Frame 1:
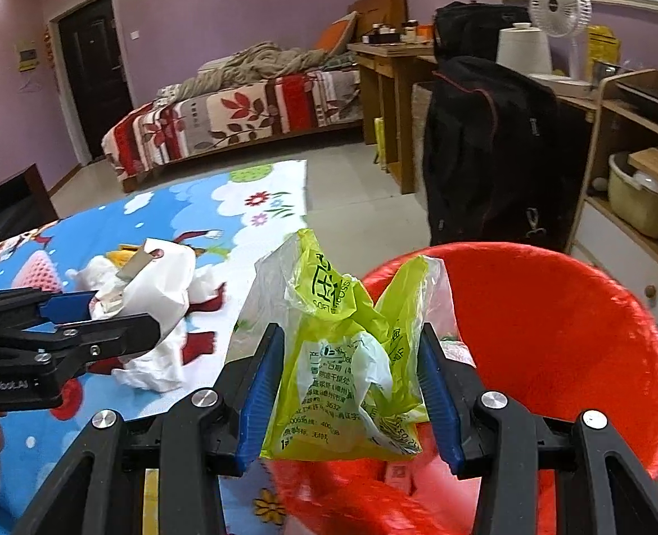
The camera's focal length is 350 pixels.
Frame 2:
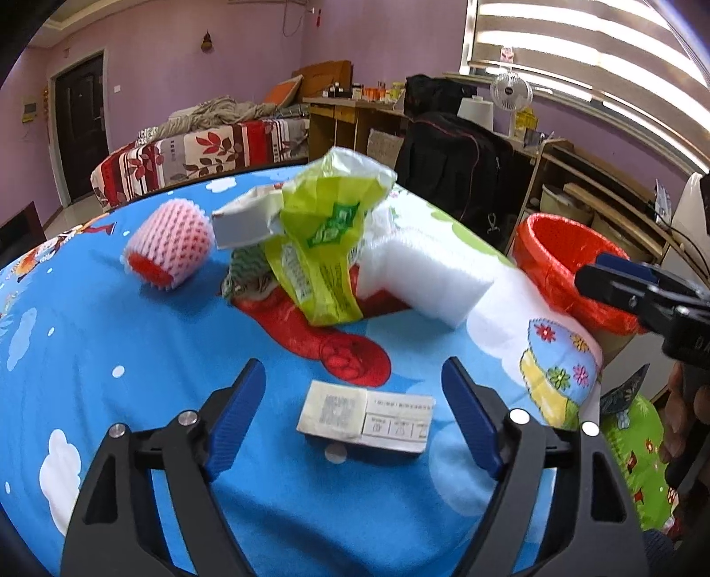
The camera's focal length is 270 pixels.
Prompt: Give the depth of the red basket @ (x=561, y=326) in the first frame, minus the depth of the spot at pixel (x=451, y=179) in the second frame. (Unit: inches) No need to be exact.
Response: -21 inches

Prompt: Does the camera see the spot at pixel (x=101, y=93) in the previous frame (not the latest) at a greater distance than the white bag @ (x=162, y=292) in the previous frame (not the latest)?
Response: yes

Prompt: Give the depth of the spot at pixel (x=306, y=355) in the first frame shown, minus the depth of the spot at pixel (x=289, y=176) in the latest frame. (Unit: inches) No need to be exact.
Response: -14 inches

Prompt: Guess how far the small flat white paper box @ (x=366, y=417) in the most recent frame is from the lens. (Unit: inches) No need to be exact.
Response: about 5 inches

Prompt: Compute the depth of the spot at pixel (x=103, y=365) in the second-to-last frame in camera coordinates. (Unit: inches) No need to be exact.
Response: about 11 inches

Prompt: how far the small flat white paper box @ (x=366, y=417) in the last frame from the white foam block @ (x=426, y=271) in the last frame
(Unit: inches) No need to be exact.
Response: about 4 inches

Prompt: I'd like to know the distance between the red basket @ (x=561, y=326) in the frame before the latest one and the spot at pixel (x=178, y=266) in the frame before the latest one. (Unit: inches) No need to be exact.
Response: about 12 inches

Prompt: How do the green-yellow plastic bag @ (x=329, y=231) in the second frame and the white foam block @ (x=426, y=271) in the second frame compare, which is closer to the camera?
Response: the green-yellow plastic bag

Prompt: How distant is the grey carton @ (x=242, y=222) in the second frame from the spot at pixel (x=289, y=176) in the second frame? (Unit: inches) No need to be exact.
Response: about 13 inches

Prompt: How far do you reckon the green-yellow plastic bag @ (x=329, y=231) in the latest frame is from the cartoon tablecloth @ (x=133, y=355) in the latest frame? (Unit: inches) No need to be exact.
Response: about 7 inches

